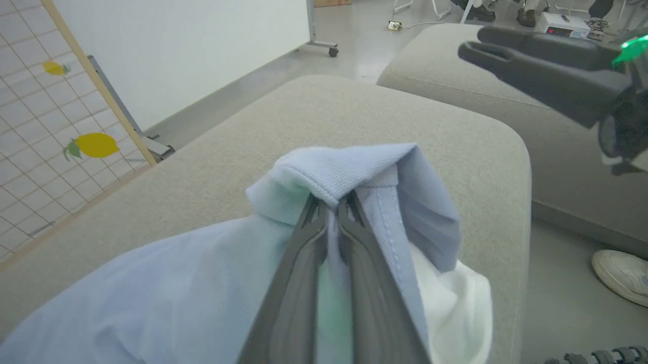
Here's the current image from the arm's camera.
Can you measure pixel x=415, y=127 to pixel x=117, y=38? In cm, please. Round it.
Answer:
They're about 92 centimeters apart.
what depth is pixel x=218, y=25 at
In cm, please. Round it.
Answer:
Depth: 102 centimeters.
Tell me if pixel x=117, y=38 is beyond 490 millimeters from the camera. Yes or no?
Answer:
Yes.
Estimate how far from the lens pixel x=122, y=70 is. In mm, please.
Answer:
The depth is 753 millimeters.
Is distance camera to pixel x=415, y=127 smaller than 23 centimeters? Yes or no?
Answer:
No.
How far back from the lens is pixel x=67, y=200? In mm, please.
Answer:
The camera is 658 millimeters from pixel x=67, y=200.
